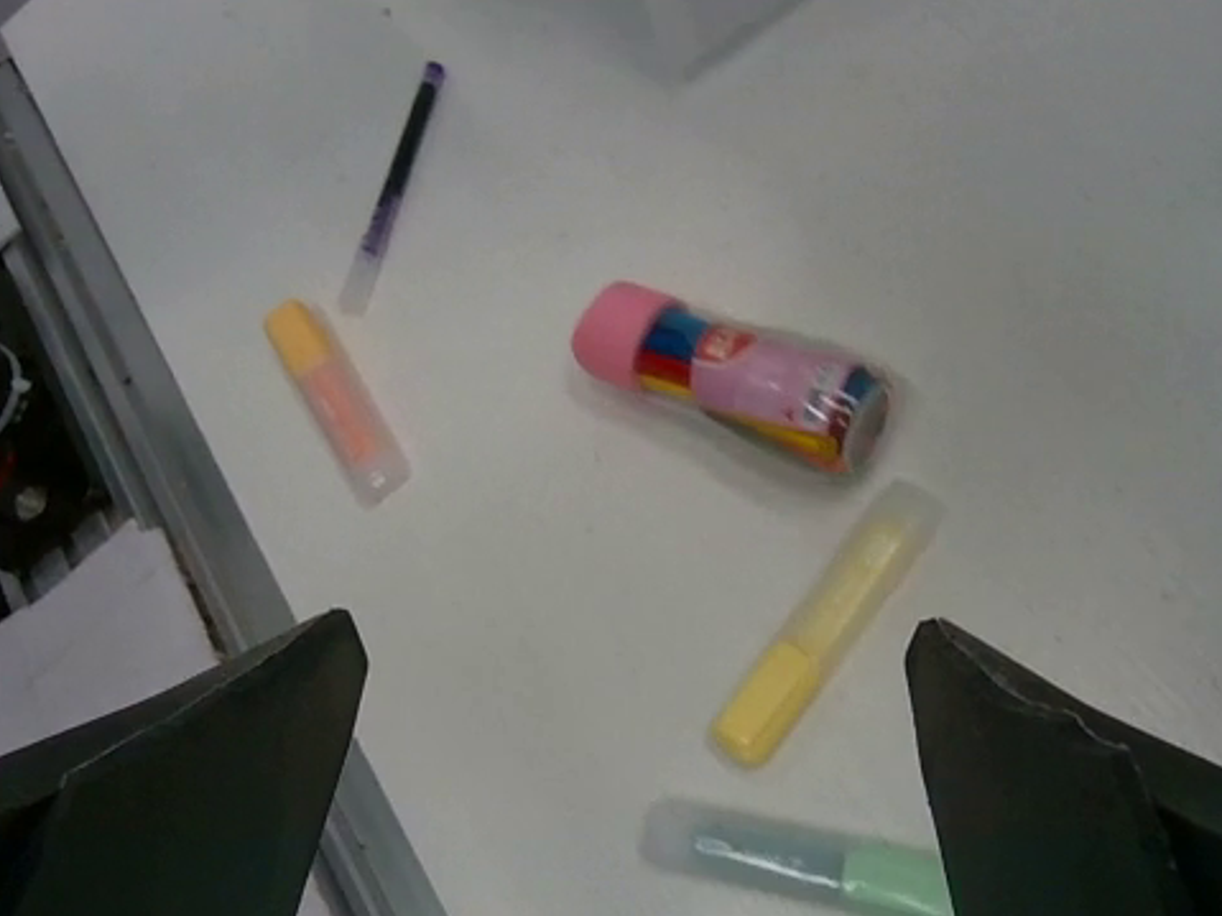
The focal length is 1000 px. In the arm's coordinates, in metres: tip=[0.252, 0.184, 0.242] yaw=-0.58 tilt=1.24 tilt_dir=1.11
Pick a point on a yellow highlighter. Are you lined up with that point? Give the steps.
Yellow highlighter: at (894, 531)
Spot straight below the gripper: (858, 778)
Gap right in the image ≈ 0.020 m
Gap up in the image ≈ 0.087 m
Image right, in the arm's axes = (cos(yaw), sin(yaw)) = (cos(-0.58), sin(-0.58)) = (0.836, -0.548)
Image up, in the arm's axes = (-sin(yaw), cos(yaw)) = (0.548, 0.836)
Move = gap right * image right + gap up * image up = 0.020 * (0.836, -0.548) + 0.087 * (0.548, 0.836) = (0.064, 0.062) m
New position = tip + move = (0.252, 0.184) + (0.064, 0.062) = (0.316, 0.246) m
Distance to move = sqrt(0.064^2 + 0.062^2) = 0.089 m
Lined up (within 0.02 m)? 0.089 >= 0.02, so no
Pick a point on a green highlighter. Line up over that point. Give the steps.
Green highlighter: at (883, 881)
Spot straight below the gripper: (858, 778)
Gap right in the image ≈ 0.009 m
Gap up in the image ≈ -0.034 m
Image right, in the arm's axes = (cos(yaw), sin(yaw)) = (cos(-0.58), sin(-0.58)) = (0.836, -0.548)
Image up, in the arm's axes = (-sin(yaw), cos(yaw)) = (0.548, 0.836)
Move = gap right * image right + gap up * image up = 0.009 * (0.836, -0.548) + (-0.034) * (0.548, 0.836) = (-0.011, -0.033) m
New position = tip + move = (0.252, 0.184) + (-0.011, -0.033) = (0.241, 0.151) m
Distance to move = sqrt((-0.011)^2 + (-0.033)^2) = 0.035 m
Lined up to begin with (within 0.02 m)? 0.035 >= 0.02, so no
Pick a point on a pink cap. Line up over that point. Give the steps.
Pink cap: at (611, 332)
Spot straight below the gripper: (858, 778)
Gap right in the image ≈ -0.082 m
Gap up in the image ≈ 0.169 m
Image right, in the arm's axes = (cos(yaw), sin(yaw)) = (cos(-0.58), sin(-0.58)) = (0.836, -0.548)
Image up, in the arm's axes = (-sin(yaw), cos(yaw)) = (0.548, 0.836)
Move = gap right * image right + gap up * image up = -0.082 * (0.836, -0.548) + 0.169 * (0.548, 0.836) = (0.024, 0.186) m
New position = tip + move = (0.252, 0.184) + (0.024, 0.186) = (0.276, 0.370) m
Distance to move = sqrt(0.024^2 + 0.186^2) = 0.188 m
Lined up to begin with (within 0.02 m)? 0.188 >= 0.02, so no
